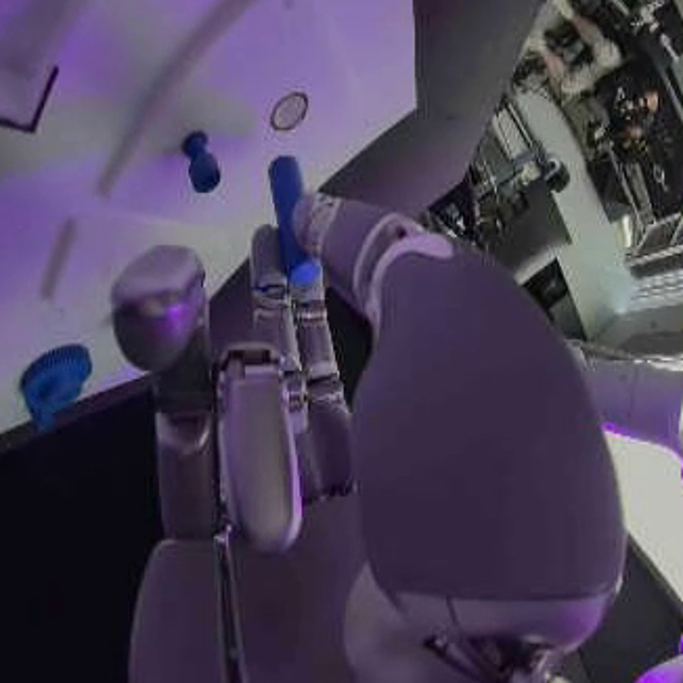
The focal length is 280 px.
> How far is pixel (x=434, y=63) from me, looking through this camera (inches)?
6.3 inches
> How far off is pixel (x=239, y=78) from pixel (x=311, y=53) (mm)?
37 millimeters
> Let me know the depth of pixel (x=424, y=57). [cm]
15.0 centimeters
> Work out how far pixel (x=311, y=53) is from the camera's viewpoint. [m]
0.106 meters
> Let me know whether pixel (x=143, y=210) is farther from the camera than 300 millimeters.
no
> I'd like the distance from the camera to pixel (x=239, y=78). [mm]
95 millimeters
